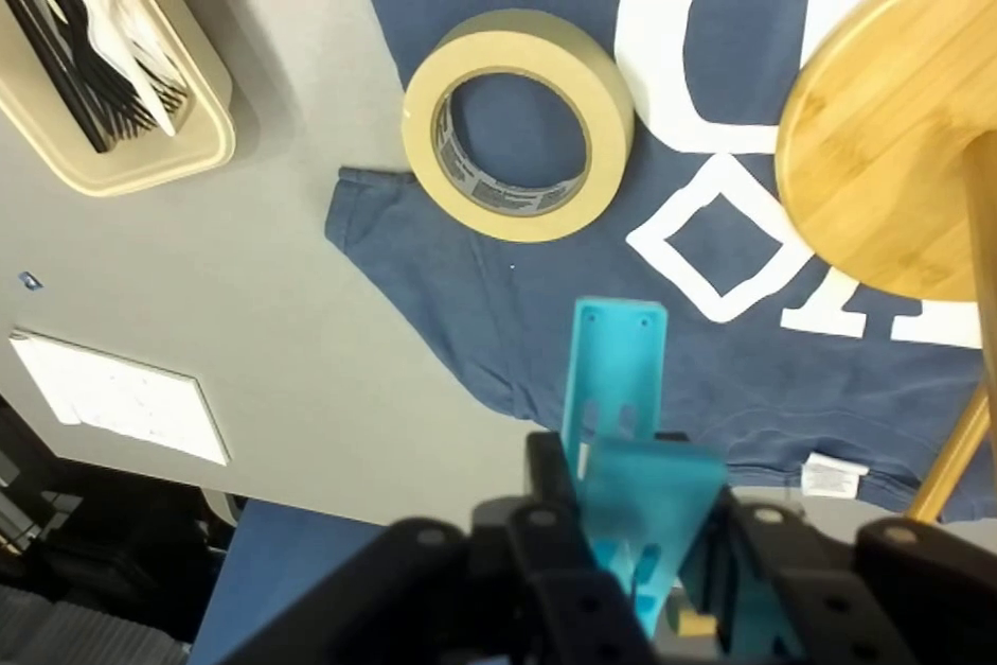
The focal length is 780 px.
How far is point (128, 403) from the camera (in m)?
0.797
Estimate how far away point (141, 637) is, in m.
2.154
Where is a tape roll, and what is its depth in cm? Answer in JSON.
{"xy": [511, 48], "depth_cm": 34.6}
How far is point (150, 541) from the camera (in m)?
2.181
